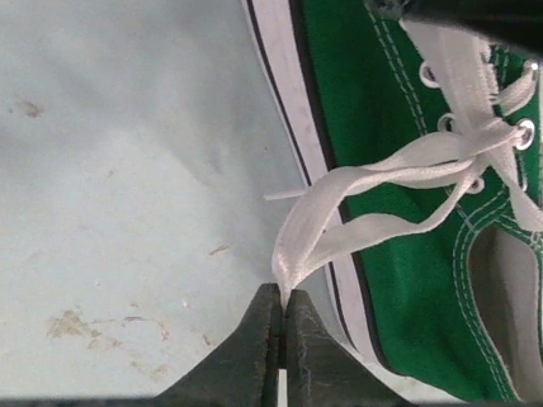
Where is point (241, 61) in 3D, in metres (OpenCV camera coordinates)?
(-0.010, -0.047, 0.183)

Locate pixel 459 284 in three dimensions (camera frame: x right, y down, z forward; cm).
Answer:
(6.5, 2.8, 18.5)

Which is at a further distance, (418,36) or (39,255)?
(39,255)

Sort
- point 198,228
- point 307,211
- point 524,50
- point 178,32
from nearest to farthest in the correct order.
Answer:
point 524,50 → point 307,211 → point 178,32 → point 198,228

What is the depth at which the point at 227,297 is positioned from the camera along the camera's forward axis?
0.21 m

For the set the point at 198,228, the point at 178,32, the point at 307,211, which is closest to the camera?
the point at 307,211

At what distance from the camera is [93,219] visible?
177 millimetres

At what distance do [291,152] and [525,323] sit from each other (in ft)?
0.34

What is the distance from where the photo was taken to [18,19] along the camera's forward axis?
15.1 cm

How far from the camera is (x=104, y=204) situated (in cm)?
17.7

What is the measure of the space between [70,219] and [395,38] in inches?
4.46

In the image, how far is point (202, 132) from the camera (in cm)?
18.4

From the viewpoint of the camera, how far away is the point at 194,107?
0.18 meters

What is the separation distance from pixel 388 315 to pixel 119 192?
0.346 ft

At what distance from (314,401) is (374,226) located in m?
0.10

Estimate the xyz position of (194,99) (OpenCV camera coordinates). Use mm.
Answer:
(-25, -34, 180)

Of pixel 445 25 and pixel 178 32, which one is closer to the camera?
pixel 445 25

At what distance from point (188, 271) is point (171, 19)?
86mm

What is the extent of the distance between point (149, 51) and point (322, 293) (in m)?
0.12

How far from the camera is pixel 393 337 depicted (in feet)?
0.67

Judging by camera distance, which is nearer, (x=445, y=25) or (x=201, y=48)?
(x=445, y=25)

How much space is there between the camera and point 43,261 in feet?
0.57

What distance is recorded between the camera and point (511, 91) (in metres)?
0.15
